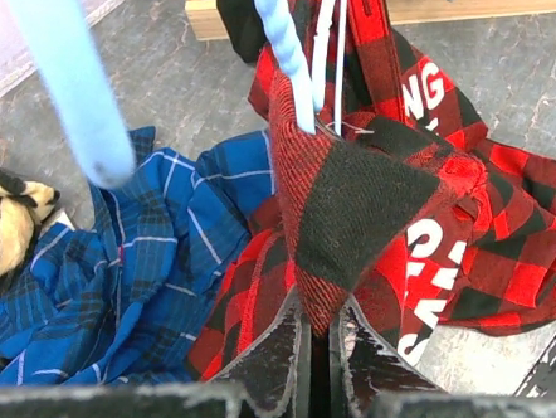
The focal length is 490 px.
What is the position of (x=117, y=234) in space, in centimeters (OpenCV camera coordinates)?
(-16.7, 2.8, 53.3)

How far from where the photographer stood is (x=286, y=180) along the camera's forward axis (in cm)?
10.2

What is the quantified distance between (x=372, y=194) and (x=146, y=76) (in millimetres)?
613

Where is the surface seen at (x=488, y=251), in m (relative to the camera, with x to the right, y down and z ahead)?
(0.199, 0.040, 0.444)

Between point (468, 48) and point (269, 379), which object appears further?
point (468, 48)

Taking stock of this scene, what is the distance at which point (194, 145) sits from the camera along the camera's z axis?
0.601m

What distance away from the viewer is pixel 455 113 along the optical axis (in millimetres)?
410

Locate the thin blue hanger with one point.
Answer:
(278, 32)

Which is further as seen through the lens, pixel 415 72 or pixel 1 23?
pixel 1 23

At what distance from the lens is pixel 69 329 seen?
0.446 meters

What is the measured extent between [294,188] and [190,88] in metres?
0.570

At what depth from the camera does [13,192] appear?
0.504 m

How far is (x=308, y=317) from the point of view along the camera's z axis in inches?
4.23

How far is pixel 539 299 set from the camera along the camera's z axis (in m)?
0.437

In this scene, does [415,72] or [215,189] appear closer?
[415,72]

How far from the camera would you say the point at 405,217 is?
110 mm

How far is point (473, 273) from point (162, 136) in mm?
393

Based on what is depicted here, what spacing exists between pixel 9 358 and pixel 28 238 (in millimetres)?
122
